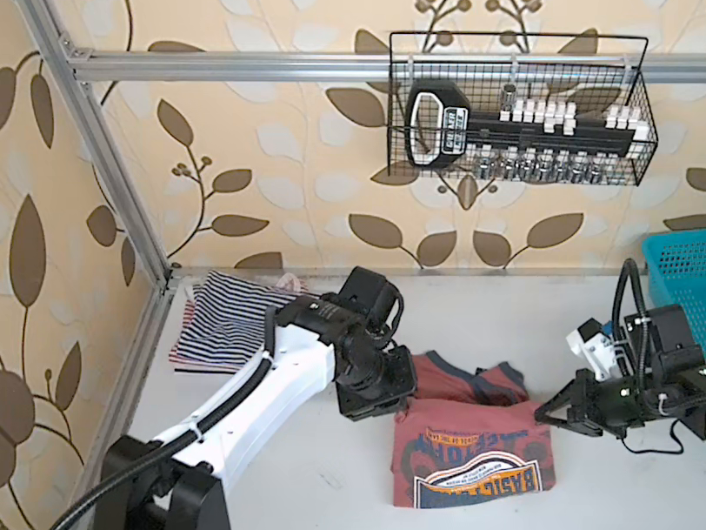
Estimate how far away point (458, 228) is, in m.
1.193
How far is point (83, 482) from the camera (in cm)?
101.2
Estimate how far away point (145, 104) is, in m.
1.001
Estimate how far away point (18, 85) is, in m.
0.855
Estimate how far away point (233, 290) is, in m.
1.113
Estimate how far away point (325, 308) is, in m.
0.637
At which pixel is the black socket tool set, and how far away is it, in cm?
(527, 139), 84.5 cm
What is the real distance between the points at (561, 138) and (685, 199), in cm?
40.6
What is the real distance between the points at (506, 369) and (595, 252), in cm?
32.6
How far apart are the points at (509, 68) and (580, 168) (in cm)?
17.9
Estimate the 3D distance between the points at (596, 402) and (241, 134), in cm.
70.4
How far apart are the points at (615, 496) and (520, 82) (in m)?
0.624
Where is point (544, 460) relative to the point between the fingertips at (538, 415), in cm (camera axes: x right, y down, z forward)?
1.3, 6.5, 2.6
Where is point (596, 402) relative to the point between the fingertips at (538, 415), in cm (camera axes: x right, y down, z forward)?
5.3, -2.6, -8.8
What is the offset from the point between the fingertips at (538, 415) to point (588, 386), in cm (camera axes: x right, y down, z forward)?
4.4, -4.5, -8.7
